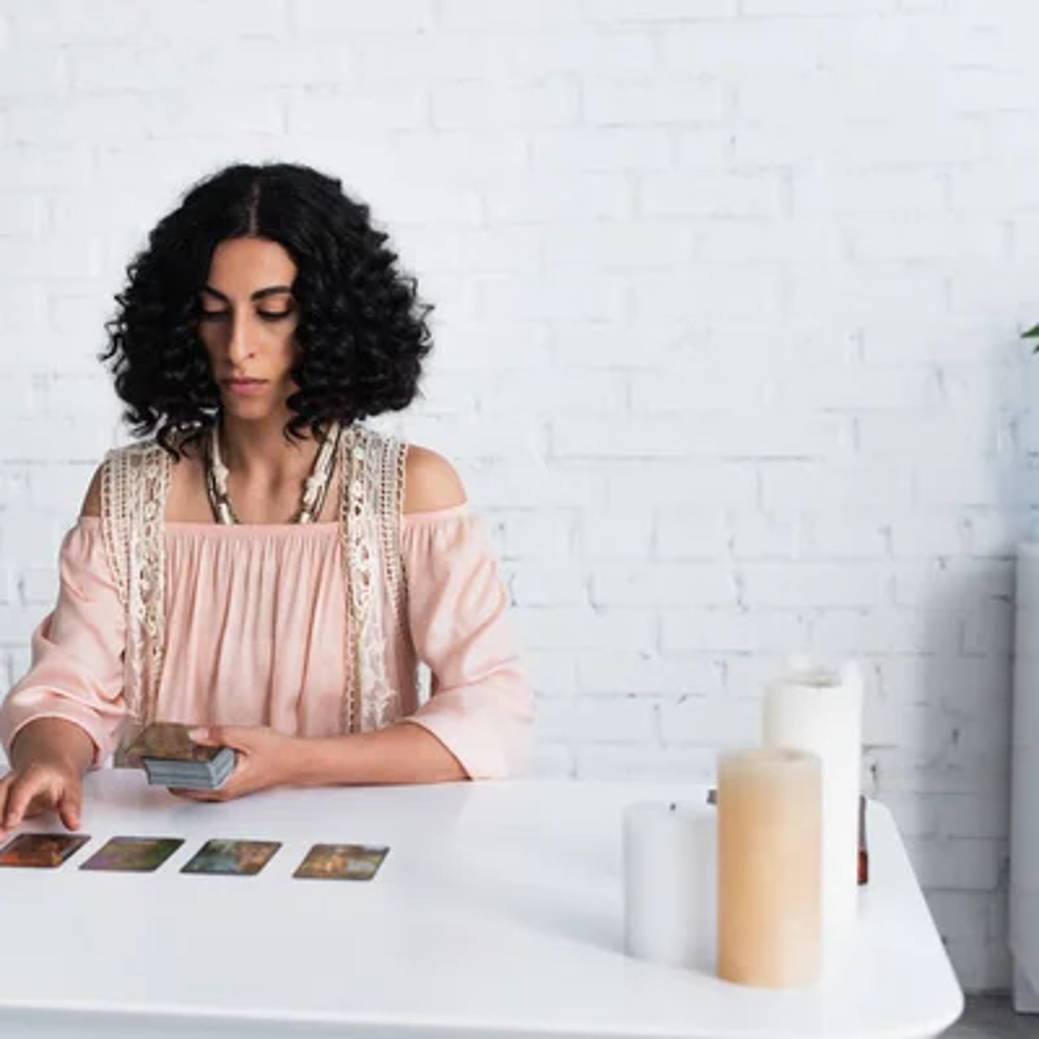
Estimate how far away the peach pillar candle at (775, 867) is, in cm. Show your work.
Opposite edges: (769, 747), (769, 987)
Real size ≈ 16.9 cm
Size in the image = 987 − 747 = 240 px
Focal length ≈ 2060 px
Distance = focal length × real size / size in the image = 2060 × 16.9 / 240 = 145.1 cm
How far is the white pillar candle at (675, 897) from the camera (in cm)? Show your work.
Opposite edges: (671, 803), (670, 967)
Real size ≈ 12.0 cm
Size in the image = √((671 − 670)² + (967 − 803)²) = 164 px
Distance = focal length × real size / size in the image = 2060 × 12.0 / 164 = 150.7 cm
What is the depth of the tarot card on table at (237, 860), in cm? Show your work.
Opposite edges: (181, 870), (281, 846)
Real size ≈ 9.2 cm
Size in the image = √((281 − 181)² + (870 − 846)²) = 103 px
Distance = focal length × real size / size in the image = 2060 × 9.2 / 103 = 184.0 cm
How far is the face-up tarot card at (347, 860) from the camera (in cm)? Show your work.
Opposite edges: (301, 861), (382, 864)
Real size ≈ 7.2 cm
Size in the image = √((382 − 301)² + (864 − 861)²) = 81 px
Distance = focal length × real size / size in the image = 2060 × 7.2 / 81 = 183.1 cm
